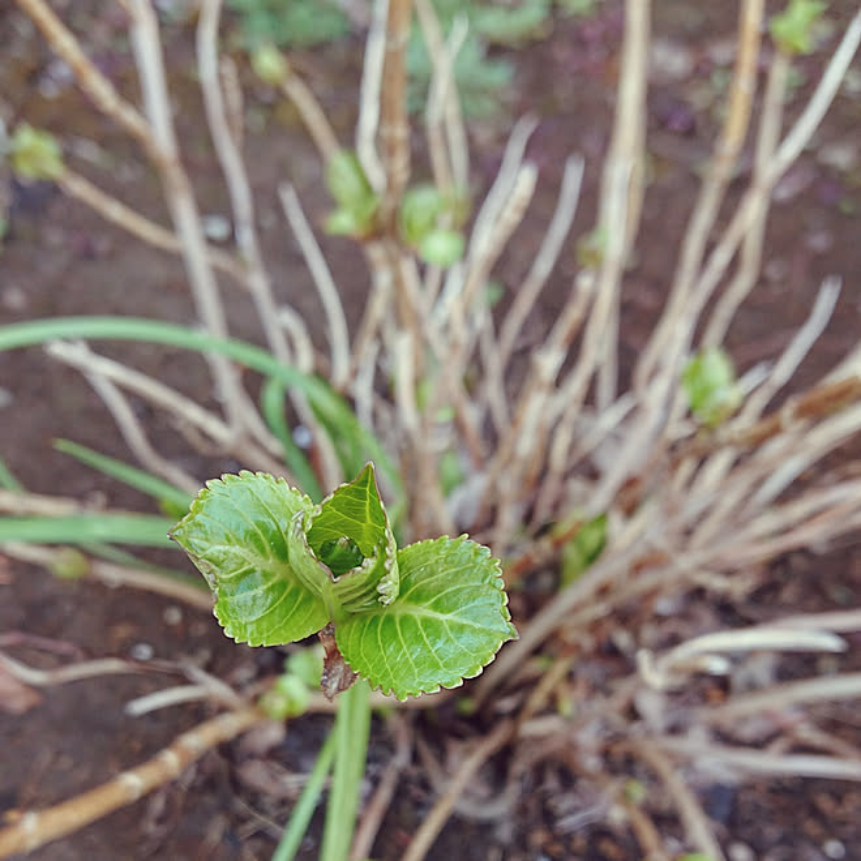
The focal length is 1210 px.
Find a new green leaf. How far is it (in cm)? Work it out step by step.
Position in the image: (432, 620)
Edges: (364, 677), (498, 562)
Size in the image = √((498 - 364)² + (677 - 562)²) = 177 px
Physical size ≈ 4.0 cm
Distance from the camera = focal length × physical size / size in the image = 1210 × 4.0 / 177 = 27.3 cm
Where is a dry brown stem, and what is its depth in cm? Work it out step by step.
Position in the image: (140, 223)
Edges: (58, 179), (245, 279)
Size in the image = √((245 - 58)² + (279 - 179)²) = 212 px
Physical size ≈ 7.8 cm
Distance from the camera = focal length × physical size / size in the image = 1210 × 7.8 / 212 = 44.5 cm
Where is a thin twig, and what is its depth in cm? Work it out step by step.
Position in the image: (166, 403)
Edges: (56, 341), (283, 471)
Size in the image = √((283 - 56)² + (471 - 341)²) = 262 px
Physical size ≈ 9.6 cm
Distance from the camera = focal length × physical size / size in the image = 1210 × 9.6 / 262 = 44.3 cm
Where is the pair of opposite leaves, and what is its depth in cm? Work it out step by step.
Position in the image: (346, 581)
Edges: (184, 518), (510, 638)
Size in the image = √((510 - 184)² + (638 - 518)²) = 347 px
Physical size ≈ 7.8 cm
Distance from the camera = focal length × physical size / size in the image = 1210 × 7.8 / 347 = 27.2 cm
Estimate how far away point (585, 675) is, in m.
0.497
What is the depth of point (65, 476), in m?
0.538
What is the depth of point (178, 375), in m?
0.594
